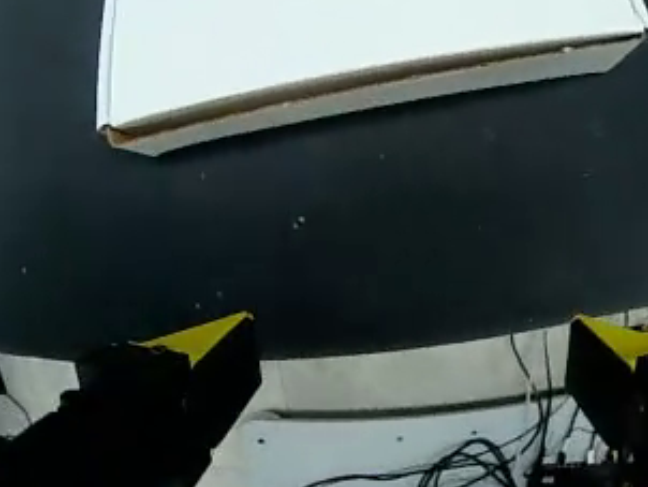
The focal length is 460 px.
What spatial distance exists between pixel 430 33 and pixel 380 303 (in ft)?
0.321

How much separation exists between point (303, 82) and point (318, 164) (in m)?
0.042

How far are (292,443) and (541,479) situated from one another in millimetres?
505

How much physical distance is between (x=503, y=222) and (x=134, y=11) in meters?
0.161

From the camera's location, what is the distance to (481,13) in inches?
4.80

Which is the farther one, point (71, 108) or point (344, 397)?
point (344, 397)

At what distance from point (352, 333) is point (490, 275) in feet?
0.184

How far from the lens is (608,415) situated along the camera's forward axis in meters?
0.076

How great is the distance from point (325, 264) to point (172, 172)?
0.241 ft

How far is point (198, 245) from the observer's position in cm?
18.0

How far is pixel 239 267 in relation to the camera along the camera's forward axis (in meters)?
0.177

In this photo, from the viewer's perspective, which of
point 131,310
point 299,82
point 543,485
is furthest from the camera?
point 543,485

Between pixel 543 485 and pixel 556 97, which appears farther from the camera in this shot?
pixel 543 485

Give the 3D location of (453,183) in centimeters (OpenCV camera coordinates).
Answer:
(4.8, -2.2, 16.3)

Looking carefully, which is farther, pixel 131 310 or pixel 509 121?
pixel 131 310

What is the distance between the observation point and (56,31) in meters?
0.194

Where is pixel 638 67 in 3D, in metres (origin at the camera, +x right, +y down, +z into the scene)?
(0.132, -0.072, 0.148)

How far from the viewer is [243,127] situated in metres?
0.166

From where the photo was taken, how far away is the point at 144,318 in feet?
0.606

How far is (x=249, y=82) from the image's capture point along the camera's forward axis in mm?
135

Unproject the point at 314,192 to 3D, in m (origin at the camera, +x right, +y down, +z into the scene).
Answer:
(-0.004, -0.019, 0.171)

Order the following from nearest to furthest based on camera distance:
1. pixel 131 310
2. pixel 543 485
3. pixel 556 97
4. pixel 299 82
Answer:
pixel 299 82 → pixel 556 97 → pixel 131 310 → pixel 543 485

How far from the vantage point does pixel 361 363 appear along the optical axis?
0.901 meters
